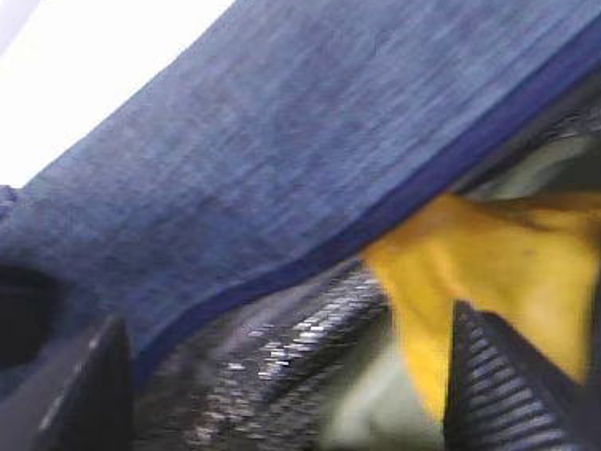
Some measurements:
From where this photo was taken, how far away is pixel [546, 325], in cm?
16.3cm
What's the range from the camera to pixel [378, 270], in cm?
18.3cm
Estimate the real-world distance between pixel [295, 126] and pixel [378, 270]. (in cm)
5.5cm
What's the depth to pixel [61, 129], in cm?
51.6cm
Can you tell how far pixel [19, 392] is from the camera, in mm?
93mm
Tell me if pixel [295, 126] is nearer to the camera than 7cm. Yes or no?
no
